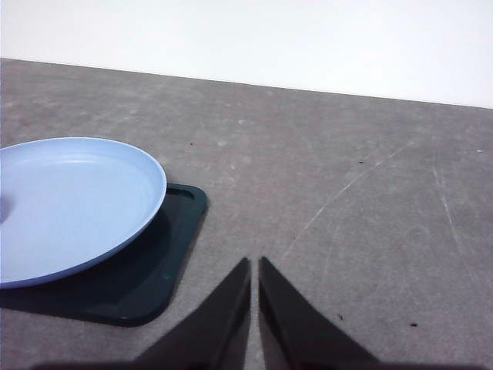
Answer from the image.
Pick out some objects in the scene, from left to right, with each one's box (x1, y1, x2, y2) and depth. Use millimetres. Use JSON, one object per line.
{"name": "black tray", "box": [0, 183, 207, 326], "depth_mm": 253}
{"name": "light blue plate", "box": [0, 138, 166, 288], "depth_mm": 321}

